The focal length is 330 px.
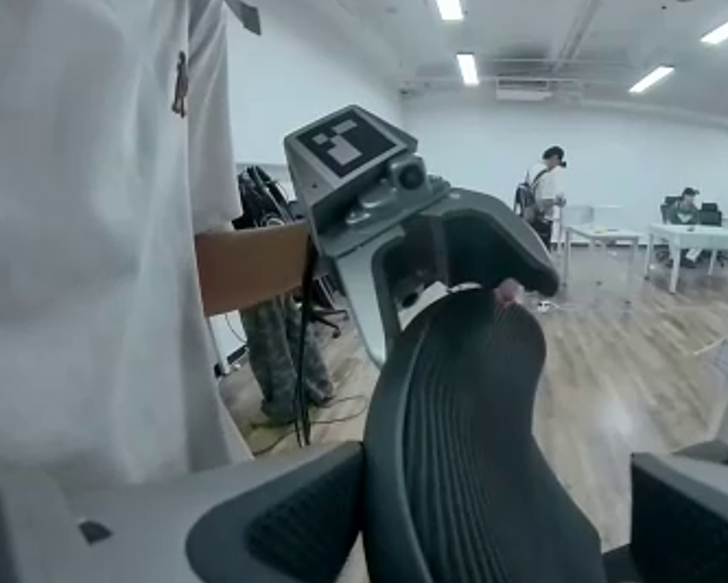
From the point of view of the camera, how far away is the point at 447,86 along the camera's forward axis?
5.230 metres

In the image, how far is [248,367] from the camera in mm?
2687

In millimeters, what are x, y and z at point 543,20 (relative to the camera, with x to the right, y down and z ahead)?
(1956, -3556, 3078)

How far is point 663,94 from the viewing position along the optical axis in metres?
3.570

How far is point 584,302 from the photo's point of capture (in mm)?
2852

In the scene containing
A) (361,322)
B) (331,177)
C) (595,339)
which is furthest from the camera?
(595,339)

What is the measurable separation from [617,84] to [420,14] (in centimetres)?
347.5

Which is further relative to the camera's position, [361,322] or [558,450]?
[558,450]

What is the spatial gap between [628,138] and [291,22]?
5343mm

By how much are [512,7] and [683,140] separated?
3.976 m

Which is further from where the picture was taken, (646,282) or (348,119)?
(646,282)

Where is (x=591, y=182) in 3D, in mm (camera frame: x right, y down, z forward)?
(3749, -1958, 4558)

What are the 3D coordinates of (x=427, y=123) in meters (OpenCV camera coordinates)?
(0.972, -3.027, 5.547)

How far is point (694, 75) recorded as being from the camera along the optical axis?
3.109 metres

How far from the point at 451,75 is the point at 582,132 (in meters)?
2.486

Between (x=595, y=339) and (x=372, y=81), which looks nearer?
(x=595, y=339)

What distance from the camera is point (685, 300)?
239.0 centimetres

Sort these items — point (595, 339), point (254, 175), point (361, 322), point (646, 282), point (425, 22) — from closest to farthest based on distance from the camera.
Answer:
point (361, 322) < point (254, 175) < point (595, 339) < point (646, 282) < point (425, 22)

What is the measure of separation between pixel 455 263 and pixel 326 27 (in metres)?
4.350

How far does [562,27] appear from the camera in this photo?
3.103m

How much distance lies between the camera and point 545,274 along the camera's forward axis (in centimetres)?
19.0

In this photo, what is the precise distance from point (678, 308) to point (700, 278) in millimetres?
1583

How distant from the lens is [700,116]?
3317 millimetres
